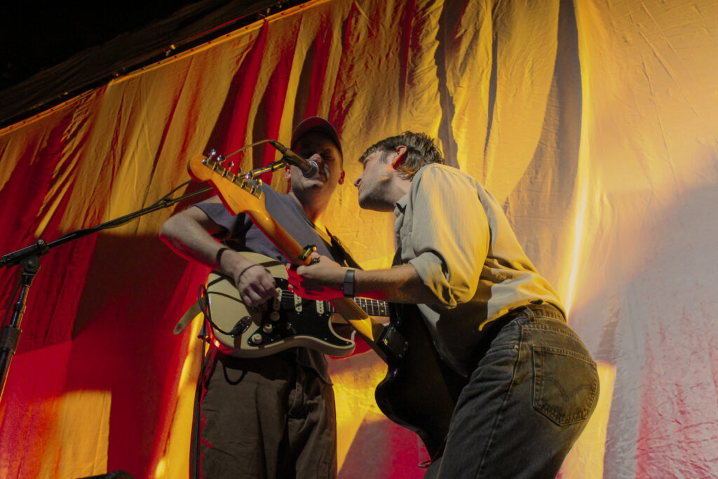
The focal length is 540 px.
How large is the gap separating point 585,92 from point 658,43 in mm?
383

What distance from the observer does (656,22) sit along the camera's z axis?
8.02 ft

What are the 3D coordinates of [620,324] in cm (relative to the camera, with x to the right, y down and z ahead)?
(96, 31, 198)

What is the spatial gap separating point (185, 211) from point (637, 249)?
1.70 metres

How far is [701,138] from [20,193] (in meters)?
3.90

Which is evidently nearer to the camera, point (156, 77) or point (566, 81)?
point (566, 81)

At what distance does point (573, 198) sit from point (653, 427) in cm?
92

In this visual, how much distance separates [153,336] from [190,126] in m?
1.29

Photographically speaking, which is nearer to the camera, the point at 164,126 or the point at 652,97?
the point at 652,97

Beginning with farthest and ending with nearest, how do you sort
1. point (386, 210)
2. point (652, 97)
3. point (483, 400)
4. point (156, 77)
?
point (156, 77) → point (652, 97) → point (386, 210) → point (483, 400)

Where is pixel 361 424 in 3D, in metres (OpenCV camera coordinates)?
(0.01, 0.76, 2.23)

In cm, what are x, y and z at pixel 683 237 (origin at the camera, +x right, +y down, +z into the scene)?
(121, -1, 201)

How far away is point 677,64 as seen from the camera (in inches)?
91.2

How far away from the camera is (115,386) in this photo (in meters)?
2.53

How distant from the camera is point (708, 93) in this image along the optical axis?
86.6 inches

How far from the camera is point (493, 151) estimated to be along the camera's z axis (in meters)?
2.46

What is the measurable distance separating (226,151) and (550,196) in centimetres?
174

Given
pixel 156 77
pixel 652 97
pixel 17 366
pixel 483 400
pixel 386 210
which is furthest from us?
pixel 156 77

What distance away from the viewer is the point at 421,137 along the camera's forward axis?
77.0 inches

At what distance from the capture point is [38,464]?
8.18 ft

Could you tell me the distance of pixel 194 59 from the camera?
11.6 ft

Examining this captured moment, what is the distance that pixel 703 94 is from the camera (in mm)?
2207
